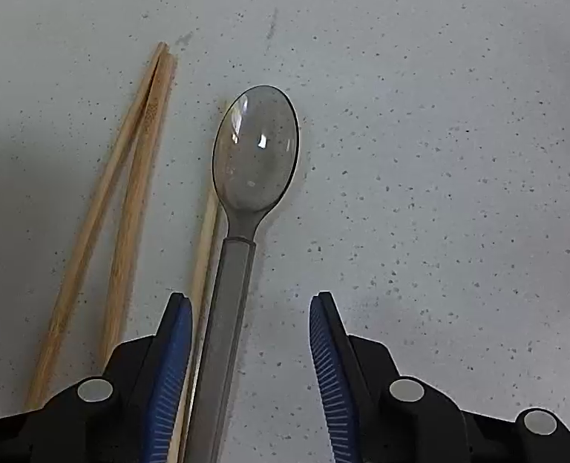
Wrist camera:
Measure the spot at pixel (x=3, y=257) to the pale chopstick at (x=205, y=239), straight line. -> Roughly 10.4 centimeters.
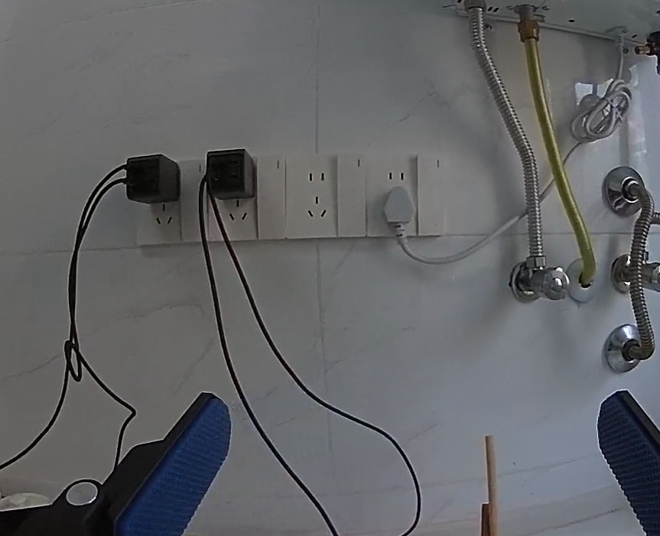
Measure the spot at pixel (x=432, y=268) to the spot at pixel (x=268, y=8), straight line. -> Roughly 36.7 centimeters.
